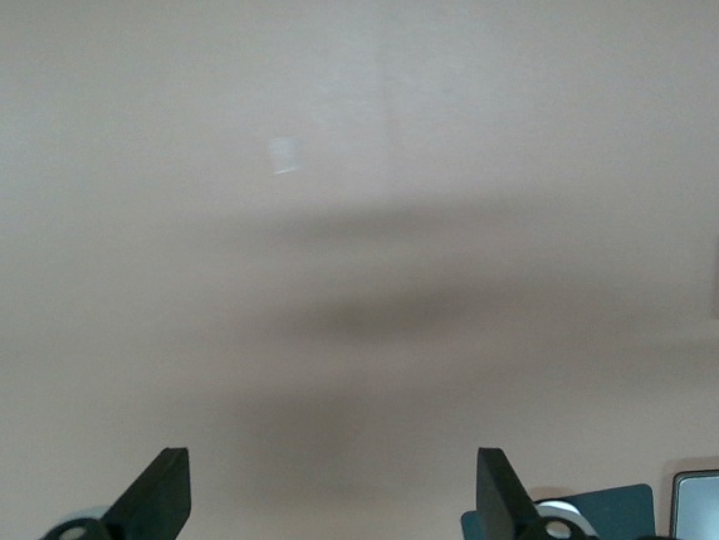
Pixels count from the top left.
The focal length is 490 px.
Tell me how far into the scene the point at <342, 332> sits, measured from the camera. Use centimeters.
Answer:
Depth: 47.9 cm.
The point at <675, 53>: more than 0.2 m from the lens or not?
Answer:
yes
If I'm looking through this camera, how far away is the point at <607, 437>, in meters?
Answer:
About 0.496 m.
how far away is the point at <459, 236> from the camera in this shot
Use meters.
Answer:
The camera is 0.451 m from the point at <459, 236>.
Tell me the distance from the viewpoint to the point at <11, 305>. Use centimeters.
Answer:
About 48.5 cm from the camera.
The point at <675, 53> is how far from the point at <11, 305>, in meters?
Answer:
Roughly 0.654 m in a straight line.
